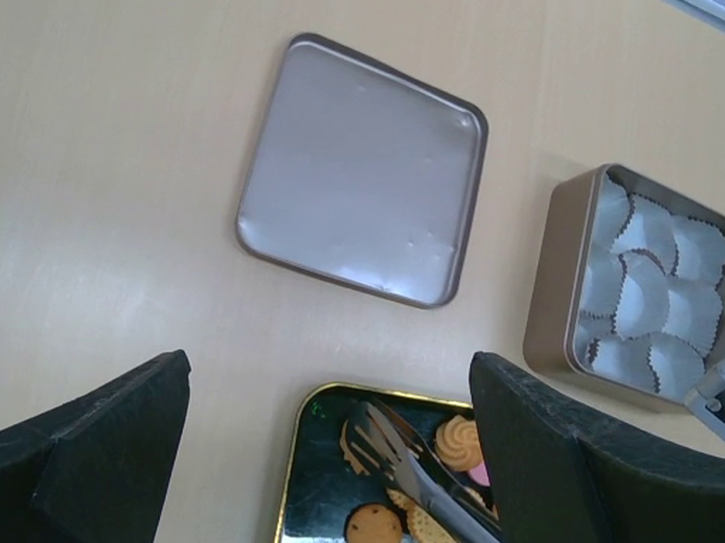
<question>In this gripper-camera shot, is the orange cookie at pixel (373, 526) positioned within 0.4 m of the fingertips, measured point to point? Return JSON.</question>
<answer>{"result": true}</answer>
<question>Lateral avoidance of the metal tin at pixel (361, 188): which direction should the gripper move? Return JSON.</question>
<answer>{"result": "left"}</answer>
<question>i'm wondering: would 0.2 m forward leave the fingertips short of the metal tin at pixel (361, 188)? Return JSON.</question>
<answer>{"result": true}</answer>
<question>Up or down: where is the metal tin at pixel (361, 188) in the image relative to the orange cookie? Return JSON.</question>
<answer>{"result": "up"}</answer>
